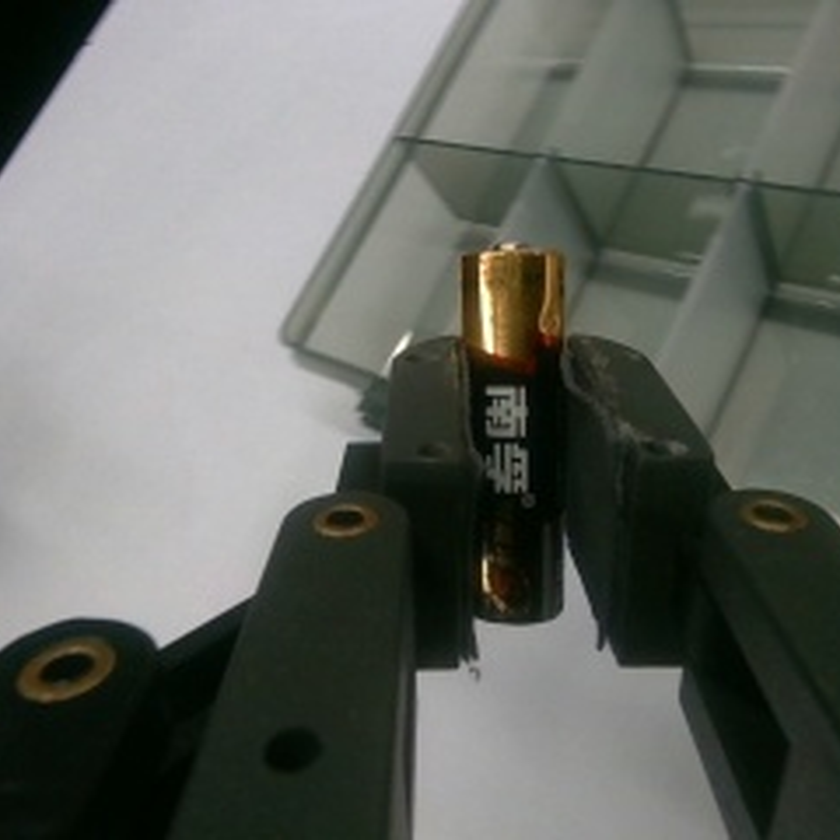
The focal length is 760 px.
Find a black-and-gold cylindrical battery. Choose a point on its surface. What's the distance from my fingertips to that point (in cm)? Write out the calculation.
Where the fingertips would meet: pixel (517, 464), depth ~ 11.2 cm
Black-and-gold cylindrical battery: pixel (512, 274), depth ~ 8.9 cm
Forward = object depth - fingertip depth = 8.9 - 11.2 = -2.3 cm
Right of the fingertips ~ -0.2 cm
Down from the fingertips ~ -2.3 cm
Distance = sqrt(forward**2 + right**2 + down**2) = sqrt((-2.3)**2 + (-0.2)**2 + (-2.3)**2) = 3.3 cm
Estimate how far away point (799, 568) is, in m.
0.066
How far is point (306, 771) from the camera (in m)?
0.047
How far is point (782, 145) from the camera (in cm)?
15.8
